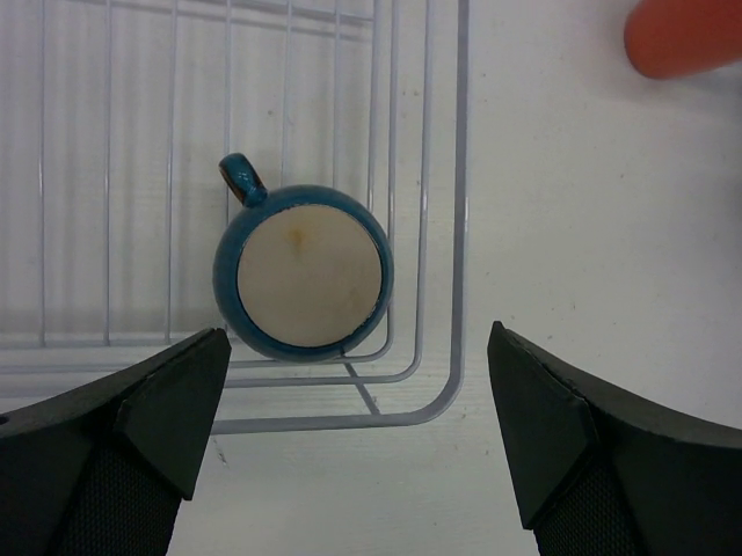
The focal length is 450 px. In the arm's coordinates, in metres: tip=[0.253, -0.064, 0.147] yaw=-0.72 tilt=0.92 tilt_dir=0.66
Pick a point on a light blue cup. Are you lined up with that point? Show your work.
Light blue cup: pixel (303, 312)
Spot straight below the gripper: (329, 343)
Gap right in the picture ~ -0.011 m
Gap up in the picture ~ 0.014 m
Picture right, in the arm's axes = (cos(yaw), sin(yaw)) = (cos(-0.72), sin(-0.72)) = (0.752, -0.659)
Picture up, in the arm's axes = (-sin(yaw), cos(yaw)) = (0.659, 0.752)
Move = gap right * picture right + gap up * picture up = -0.011 * (0.752, -0.659) + 0.014 * (0.659, 0.752) = (0.001, 0.018) m
New position = tip + move = (0.253, -0.064) + (0.001, 0.018) = (0.254, -0.046) m
Distance to move = sqrt(0.001**2 + 0.018**2) = 0.018 m
Lined up (within 0.02 m)? 0.018 < 0.02, so yes
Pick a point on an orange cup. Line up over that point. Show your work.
Orange cup: pixel (674, 37)
Spot straight below the gripper: (329, 343)
Gap right in the picture ~ 0.231 m
Gap up in the picture ~ 0.193 m
Picture right, in the arm's axes = (cos(yaw), sin(yaw)) = (cos(-0.72), sin(-0.72)) = (0.752, -0.659)
Picture up, in the arm's axes = (-sin(yaw), cos(yaw)) = (0.659, 0.752)
Move = gap right * picture right + gap up * picture up = 0.231 * (0.752, -0.659) + 0.193 * (0.659, 0.752) = (0.301, -0.007) m
New position = tip + move = (0.253, -0.064) + (0.301, -0.007) = (0.554, -0.071) m
Distance to move = sqrt(0.301**2 + (-0.007)**2) = 0.301 m
Lined up before moving (within 0.02 m)? 0.301 >= 0.02, so no
